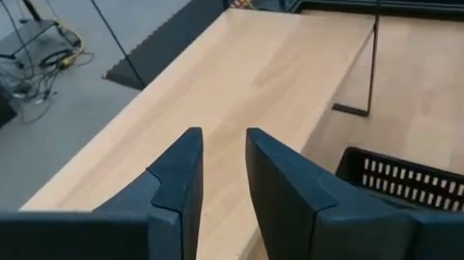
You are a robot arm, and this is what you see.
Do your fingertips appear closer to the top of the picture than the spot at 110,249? Yes.
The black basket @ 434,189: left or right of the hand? Right, that's it.
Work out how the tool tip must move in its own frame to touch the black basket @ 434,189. Go 23.2 cm right, 15.4 cm down and 18.4 cm forward.
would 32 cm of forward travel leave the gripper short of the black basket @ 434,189 no
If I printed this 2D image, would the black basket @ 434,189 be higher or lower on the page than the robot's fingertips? The black basket @ 434,189 is lower in the 2D image.
